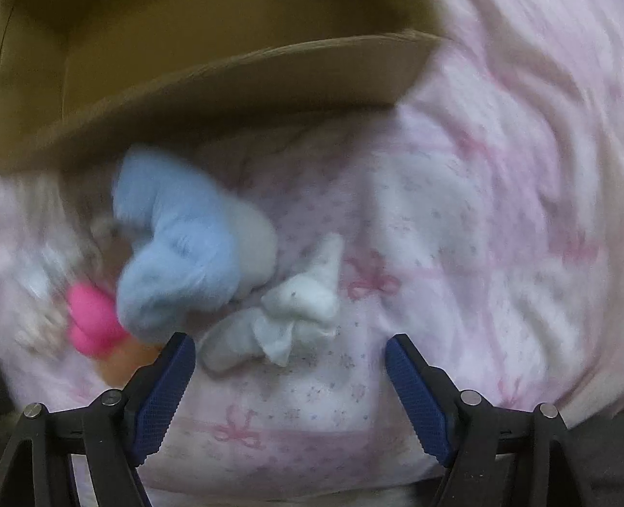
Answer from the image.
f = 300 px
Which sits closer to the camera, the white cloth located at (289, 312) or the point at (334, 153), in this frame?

The white cloth located at (289, 312).

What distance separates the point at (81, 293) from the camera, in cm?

13.3 centimeters.

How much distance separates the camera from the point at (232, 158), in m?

0.156 meters.

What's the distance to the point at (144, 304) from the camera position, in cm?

9.7 centimeters.

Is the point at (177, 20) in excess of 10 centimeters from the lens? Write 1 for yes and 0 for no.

1

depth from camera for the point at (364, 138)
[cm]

14.6 centimeters.

